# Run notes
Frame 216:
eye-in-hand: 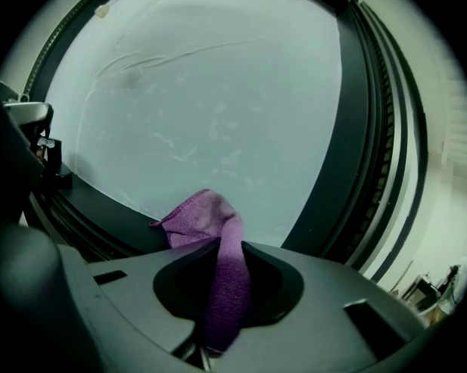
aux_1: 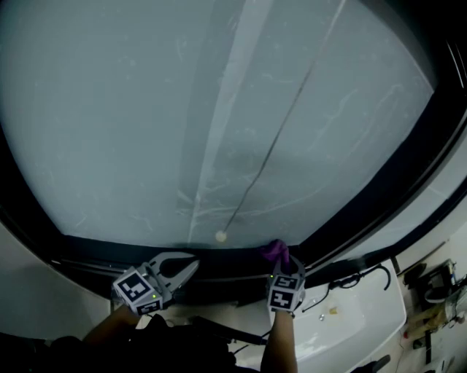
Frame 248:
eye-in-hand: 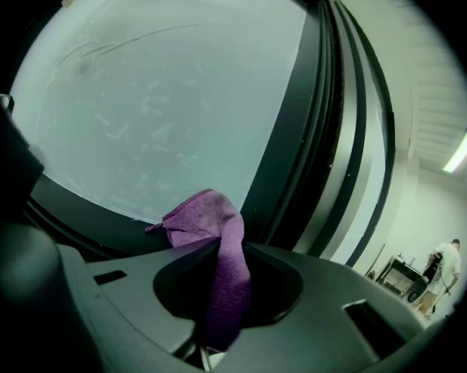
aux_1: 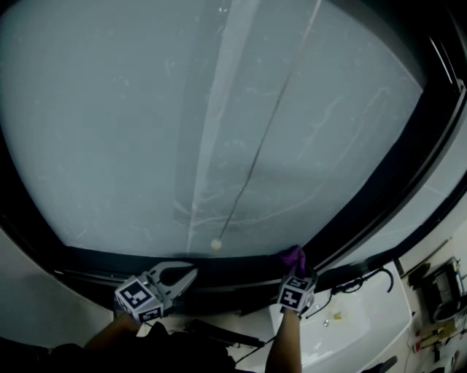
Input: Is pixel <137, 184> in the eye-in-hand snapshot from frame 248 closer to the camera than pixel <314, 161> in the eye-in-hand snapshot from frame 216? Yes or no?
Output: yes
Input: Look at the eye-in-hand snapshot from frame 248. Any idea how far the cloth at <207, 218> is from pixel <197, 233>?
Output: 20 millimeters
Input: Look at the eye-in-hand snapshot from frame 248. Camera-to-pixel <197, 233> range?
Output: 116 millimeters
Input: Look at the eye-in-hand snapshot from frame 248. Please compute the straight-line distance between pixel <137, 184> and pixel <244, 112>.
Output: 144 millimeters
